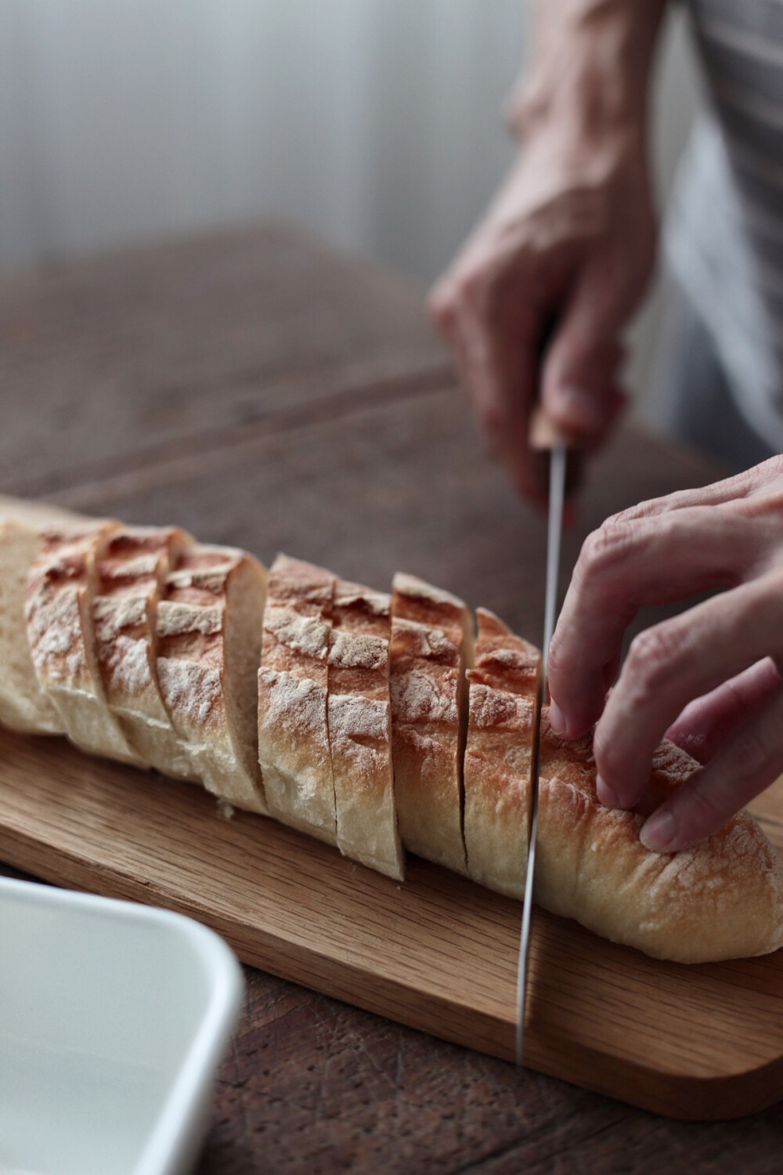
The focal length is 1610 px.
(1) how far between the bread slice located at column 363, row 730 and the bread knife located at column 545, row 648
Solution: 9.2cm
(2) Is the bread knife located at column 545, row 648 less than 100cm from the camera?
Solution: yes
(3) Estimate depth: pixel column 442, row 630.
Solution: 45.1cm
(4) Which has more distance from the camera: pixel column 295, row 460 or pixel column 444, row 956?
Solution: pixel column 295, row 460
(5) Could you estimate how far the bread slice located at column 363, row 730 is from the camera?
Solution: 42.5cm
(6) From the camera's point of view, is pixel column 82, row 402 more than 30cm away?
Solution: yes
(7) Taking depth into account, what's the distance between pixel column 442, row 630 and pixel column 82, row 402?
Solution: 25.4cm
(8) Say how far pixel column 295, row 460 is from pixel column 444, row 956.
Solution: 24.9cm
